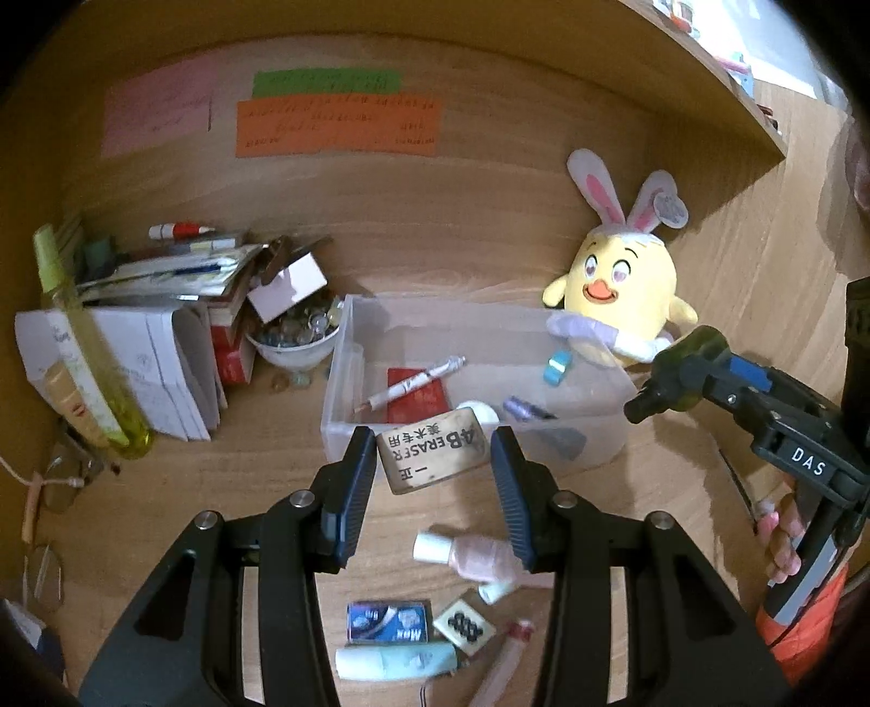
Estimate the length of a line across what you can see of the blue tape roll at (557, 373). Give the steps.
Actual span ≈ 4.1 cm
Edges: (548, 384), (566, 350)
Span in the image = √((566 - 548)² + (384 - 350)²) = 38 px
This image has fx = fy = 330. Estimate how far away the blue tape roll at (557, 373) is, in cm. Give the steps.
Distance from the camera = focal length × actual span / span in the image = 330 × 4.1 / 38 = 35.6 cm
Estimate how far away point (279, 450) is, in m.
0.26
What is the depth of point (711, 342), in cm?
15.7
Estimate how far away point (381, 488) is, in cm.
24.5
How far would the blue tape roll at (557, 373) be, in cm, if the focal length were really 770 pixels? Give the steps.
Distance from the camera = focal length × actual span / span in the image = 770 × 4.1 / 38 = 83.1 cm
